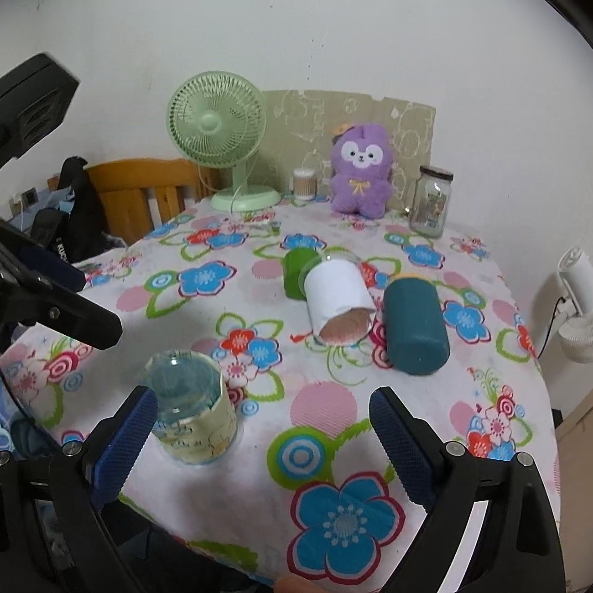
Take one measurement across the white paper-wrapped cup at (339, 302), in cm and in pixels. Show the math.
Real span ≈ 9.4 cm
Edge pixels: (328, 257), (350, 344)
Span in the image = sqrt((350 - 328)^2 + (344 - 257)^2) = 90 px
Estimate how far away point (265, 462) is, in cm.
19.6
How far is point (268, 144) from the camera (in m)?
0.64
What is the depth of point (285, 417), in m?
0.23
